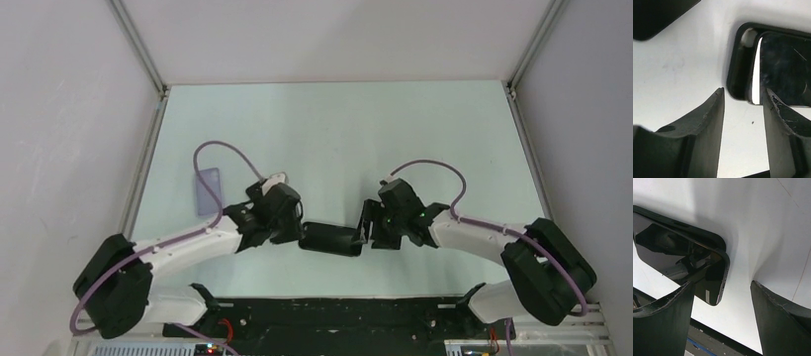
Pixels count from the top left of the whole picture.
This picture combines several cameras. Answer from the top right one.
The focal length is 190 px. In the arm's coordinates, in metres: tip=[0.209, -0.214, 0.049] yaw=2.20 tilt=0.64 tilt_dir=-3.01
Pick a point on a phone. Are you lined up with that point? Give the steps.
Phone: at (809, 73)
Going straight down, the gripper lands at: (732, 75)
Error right in the image ≈ 0.077 m
Error up in the image ≈ -0.006 m
Image right, in the arm's axes = (cos(yaw), sin(yaw)) = (cos(2.20), sin(2.20)) = (-0.589, 0.808)
Image up, in the arm's axes = (-sin(yaw), cos(yaw)) = (-0.808, -0.589)
Move = error right · image right + error up · image up = 0.077 · (-0.589, 0.808) + (-0.006) · (-0.808, -0.589) = (-0.041, 0.066) m
Target = tip + move = (0.209, -0.214) + (-0.041, 0.066) = (0.168, -0.148) m
Distance to move = √((-0.041)² + 0.066²) = 0.078 m
Lined up (within 0.02 m)? 0.078 ≥ 0.02, so no
